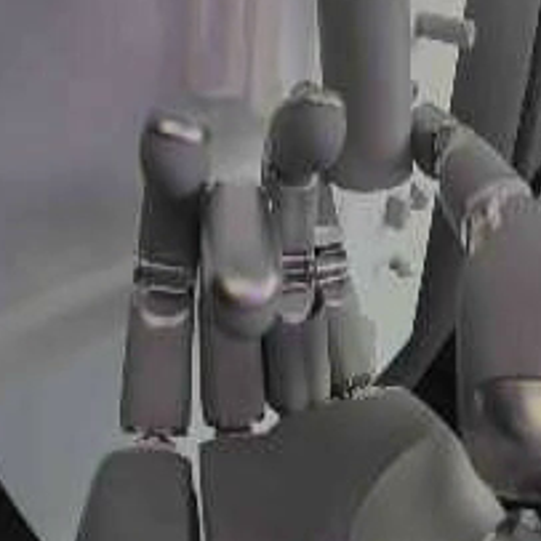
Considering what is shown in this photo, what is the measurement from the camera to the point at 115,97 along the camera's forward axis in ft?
0.394

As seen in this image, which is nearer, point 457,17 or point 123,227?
point 123,227

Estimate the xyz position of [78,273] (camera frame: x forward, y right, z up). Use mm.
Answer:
(130, -72, -3)

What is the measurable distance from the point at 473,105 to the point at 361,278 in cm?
23.4

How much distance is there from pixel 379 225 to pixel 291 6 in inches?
6.53

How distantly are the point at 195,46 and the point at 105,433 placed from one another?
13.7cm

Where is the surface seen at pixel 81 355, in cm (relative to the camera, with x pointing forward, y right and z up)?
(13.9, -7.7, -2.9)

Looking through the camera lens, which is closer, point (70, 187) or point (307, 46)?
point (70, 187)

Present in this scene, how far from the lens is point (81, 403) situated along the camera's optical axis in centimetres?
14.4

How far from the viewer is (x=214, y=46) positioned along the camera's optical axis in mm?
134

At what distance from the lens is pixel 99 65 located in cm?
11.2

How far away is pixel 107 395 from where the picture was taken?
153mm

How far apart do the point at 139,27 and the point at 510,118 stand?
61.5 centimetres

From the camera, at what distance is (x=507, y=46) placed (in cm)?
38.3

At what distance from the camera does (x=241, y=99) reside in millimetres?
152

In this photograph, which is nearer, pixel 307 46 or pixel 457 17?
pixel 307 46

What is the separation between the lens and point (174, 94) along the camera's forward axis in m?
0.133

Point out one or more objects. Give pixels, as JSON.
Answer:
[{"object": "upright grey cylinder", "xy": [366, 67]}]
